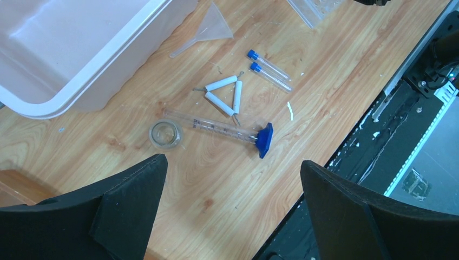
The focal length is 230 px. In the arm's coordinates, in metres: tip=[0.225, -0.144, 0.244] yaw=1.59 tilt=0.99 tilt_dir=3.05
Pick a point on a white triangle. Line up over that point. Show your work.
White triangle: pixel (224, 95)
Going straight down, the gripper lands at: (211, 159)
Error right in the picture ≈ 0.019 m
Error up in the picture ≈ 0.107 m
Picture right, in the arm's axes = (cos(yaw), sin(yaw)) = (cos(1.59), sin(1.59)) = (-0.019, 1.000)
Picture up, in the arm's axes = (-sin(yaw), cos(yaw)) = (-1.000, -0.019)
Move = error right × picture right + error up × picture up = 0.019 × (-0.019, 1.000) + 0.107 × (-1.000, -0.019) = (-0.107, 0.017) m
Goal = tip + move = (0.225, -0.144) + (-0.107, 0.017) = (0.118, -0.127) m
Distance to move = √((-0.107)² + 0.017²) = 0.108 m
Lined up before the move (within 0.02 m)? 0.108 ≥ 0.02, so no
